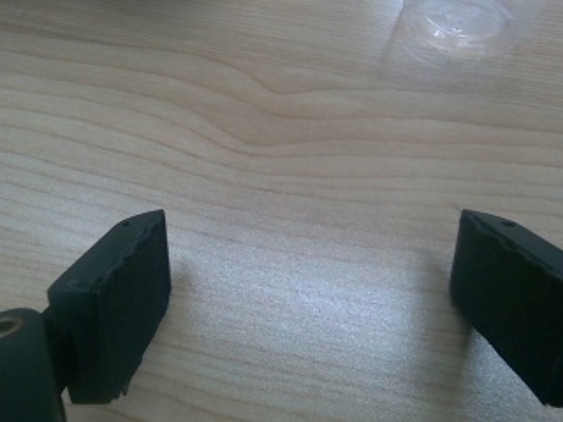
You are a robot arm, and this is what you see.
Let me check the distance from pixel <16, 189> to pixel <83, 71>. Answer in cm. 5.4 centimeters
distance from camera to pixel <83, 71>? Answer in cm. 14.5 centimeters
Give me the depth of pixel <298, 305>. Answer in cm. 10.2 centimeters
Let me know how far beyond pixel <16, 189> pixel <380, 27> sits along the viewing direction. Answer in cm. 3.8 centimeters
